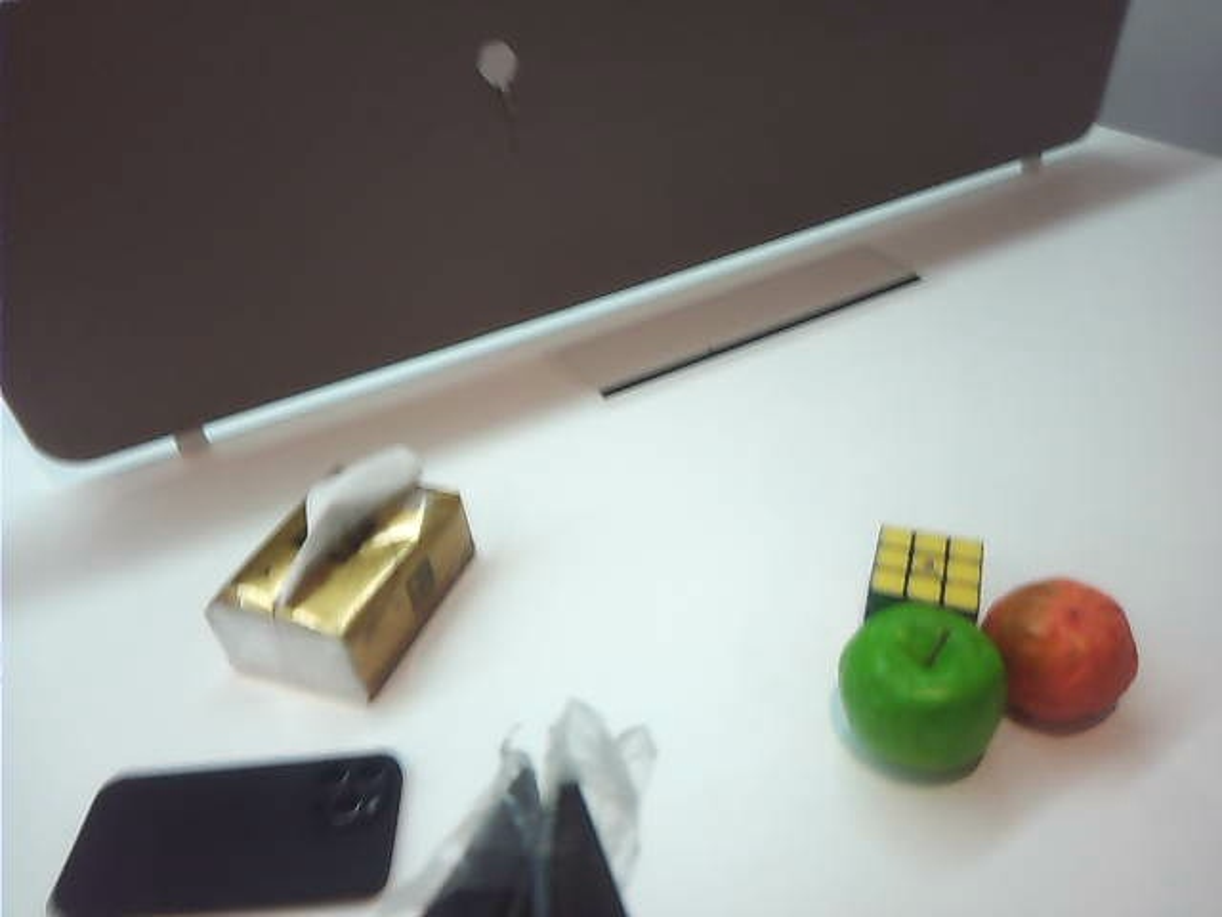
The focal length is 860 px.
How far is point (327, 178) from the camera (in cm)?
65.6
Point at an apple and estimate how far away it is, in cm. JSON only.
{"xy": [923, 677], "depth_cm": 41.8}
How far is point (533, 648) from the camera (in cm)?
53.3
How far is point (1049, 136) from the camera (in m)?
1.060
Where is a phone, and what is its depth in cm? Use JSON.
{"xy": [291, 831], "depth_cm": 43.7}
